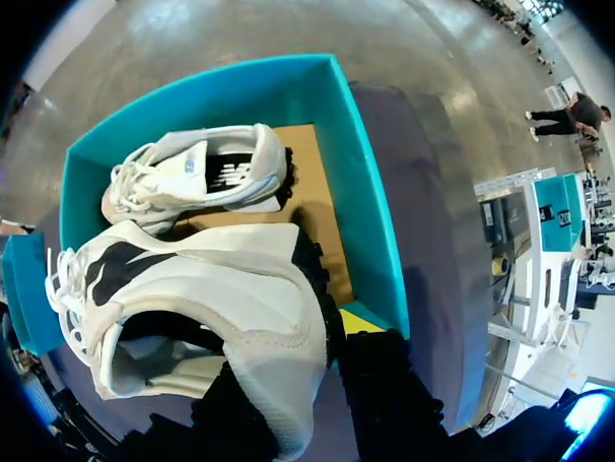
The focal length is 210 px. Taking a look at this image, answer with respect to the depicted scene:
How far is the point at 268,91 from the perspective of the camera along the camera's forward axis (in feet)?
0.678

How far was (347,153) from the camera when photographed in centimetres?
20.1

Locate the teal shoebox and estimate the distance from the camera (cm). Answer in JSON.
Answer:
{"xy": [359, 206], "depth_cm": 20.6}

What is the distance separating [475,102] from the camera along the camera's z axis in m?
1.338

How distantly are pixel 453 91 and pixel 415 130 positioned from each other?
6.007 feet

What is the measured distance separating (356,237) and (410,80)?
5.614 feet

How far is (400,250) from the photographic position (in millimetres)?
314

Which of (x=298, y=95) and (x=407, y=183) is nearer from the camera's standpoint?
(x=298, y=95)

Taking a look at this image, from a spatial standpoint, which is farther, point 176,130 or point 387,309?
point 176,130

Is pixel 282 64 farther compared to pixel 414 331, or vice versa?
pixel 414 331

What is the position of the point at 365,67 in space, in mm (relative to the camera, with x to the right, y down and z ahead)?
(404, -1187, 1173)

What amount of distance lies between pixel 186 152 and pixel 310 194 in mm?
173

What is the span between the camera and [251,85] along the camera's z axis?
7.43 inches

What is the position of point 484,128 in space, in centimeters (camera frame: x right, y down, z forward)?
(166.7, -99.0, 132.9)

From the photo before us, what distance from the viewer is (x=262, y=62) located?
15.9cm

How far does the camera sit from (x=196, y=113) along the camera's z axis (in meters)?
0.203

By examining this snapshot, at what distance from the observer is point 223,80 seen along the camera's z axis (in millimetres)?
168

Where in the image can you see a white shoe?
(213, 287)

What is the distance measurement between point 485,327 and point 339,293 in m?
0.409
